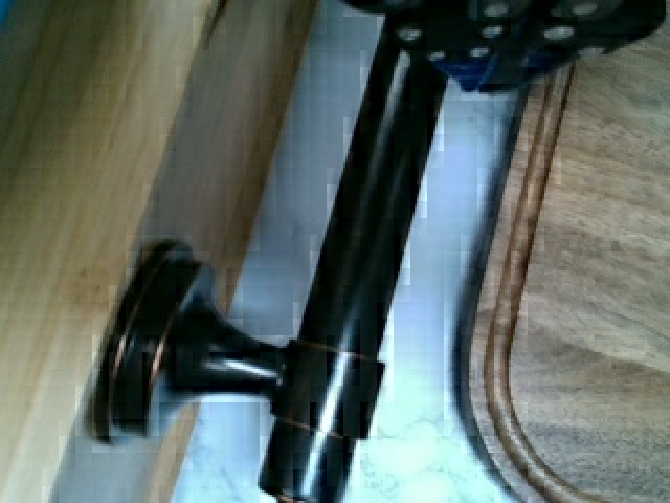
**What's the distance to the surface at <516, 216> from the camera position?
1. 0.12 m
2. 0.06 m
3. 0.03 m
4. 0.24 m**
4

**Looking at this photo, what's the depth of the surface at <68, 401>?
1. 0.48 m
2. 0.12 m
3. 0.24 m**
2

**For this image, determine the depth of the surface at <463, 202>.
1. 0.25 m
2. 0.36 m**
1

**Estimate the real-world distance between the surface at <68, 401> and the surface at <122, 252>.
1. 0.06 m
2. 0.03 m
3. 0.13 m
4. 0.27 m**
2

